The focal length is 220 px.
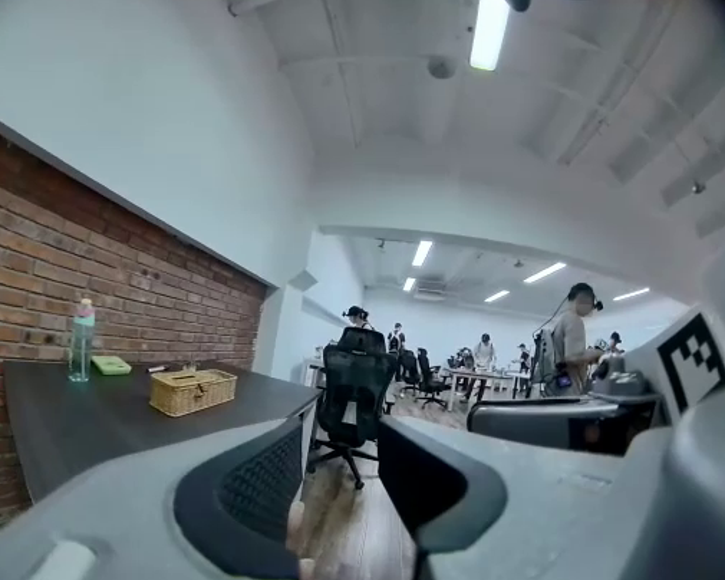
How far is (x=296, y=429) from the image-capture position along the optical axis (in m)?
0.086

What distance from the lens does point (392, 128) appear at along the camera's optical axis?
6.785 feet

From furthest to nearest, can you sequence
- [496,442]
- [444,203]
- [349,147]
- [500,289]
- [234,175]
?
[500,289] → [349,147] → [444,203] → [234,175] → [496,442]

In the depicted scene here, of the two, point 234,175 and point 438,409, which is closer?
point 234,175

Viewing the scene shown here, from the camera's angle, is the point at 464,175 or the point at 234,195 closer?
the point at 234,195

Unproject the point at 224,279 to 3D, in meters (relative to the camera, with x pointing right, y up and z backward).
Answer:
(-0.944, 0.088, -1.328)

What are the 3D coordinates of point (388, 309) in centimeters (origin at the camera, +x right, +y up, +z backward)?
(60.1, -44.5, -499.5)

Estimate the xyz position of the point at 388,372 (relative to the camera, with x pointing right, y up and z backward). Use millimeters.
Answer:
(179, -554, -1391)

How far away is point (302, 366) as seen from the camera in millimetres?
2600

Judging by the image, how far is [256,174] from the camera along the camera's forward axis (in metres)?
1.329

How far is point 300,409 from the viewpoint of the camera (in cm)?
81.0

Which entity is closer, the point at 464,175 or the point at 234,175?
the point at 234,175

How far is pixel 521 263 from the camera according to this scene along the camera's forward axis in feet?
12.061

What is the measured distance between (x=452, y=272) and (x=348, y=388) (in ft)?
12.908

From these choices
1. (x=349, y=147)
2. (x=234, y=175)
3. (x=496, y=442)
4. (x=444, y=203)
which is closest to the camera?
(x=496, y=442)

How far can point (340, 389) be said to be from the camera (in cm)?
144.3

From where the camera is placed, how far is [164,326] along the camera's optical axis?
86.8 centimetres

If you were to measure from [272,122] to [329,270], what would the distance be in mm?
2110

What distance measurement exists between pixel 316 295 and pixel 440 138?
7.751ft

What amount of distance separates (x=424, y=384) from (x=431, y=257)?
8.116 ft

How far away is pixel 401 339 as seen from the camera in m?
4.669

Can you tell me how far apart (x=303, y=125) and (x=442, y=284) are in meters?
4.192

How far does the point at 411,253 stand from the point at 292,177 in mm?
2923
